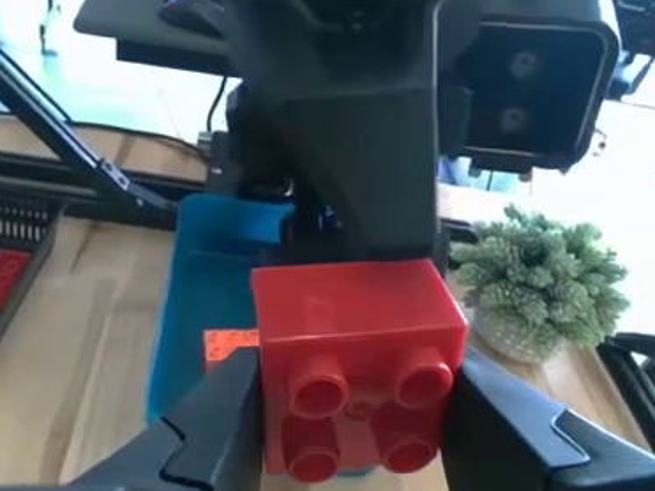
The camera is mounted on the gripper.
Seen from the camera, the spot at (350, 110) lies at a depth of 11 cm.
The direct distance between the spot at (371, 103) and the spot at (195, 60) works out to 84 cm.
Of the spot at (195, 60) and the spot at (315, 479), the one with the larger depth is the spot at (195, 60).
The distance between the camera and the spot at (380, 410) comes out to 9 cm.
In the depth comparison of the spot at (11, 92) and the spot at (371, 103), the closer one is the spot at (371, 103).
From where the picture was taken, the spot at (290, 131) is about 11 cm away.
